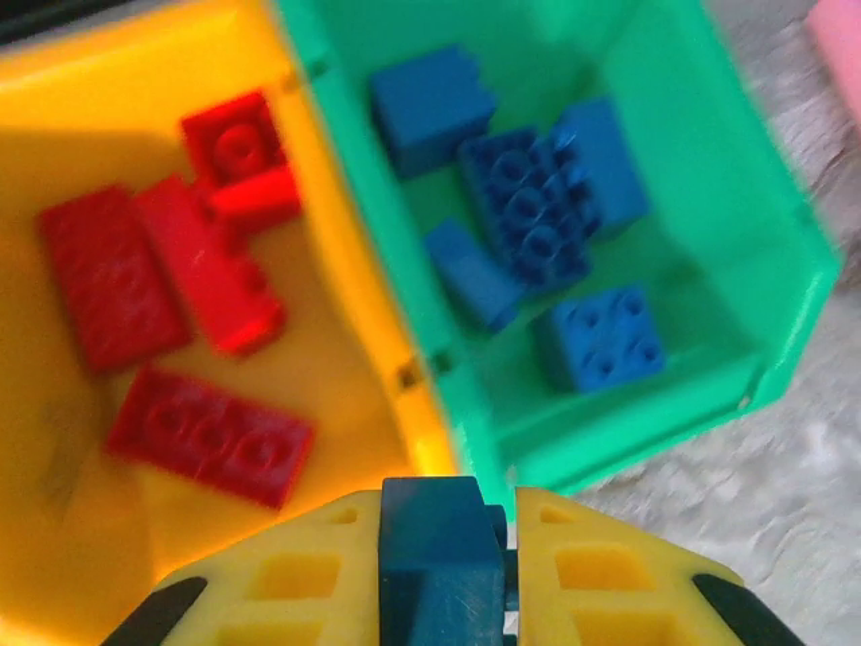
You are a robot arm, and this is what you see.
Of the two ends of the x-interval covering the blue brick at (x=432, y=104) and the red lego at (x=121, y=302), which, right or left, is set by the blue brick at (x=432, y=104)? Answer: Right
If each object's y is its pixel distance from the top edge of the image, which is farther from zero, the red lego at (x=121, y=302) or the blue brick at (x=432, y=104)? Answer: The red lego
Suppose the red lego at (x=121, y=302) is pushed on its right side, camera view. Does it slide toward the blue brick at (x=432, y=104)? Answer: No
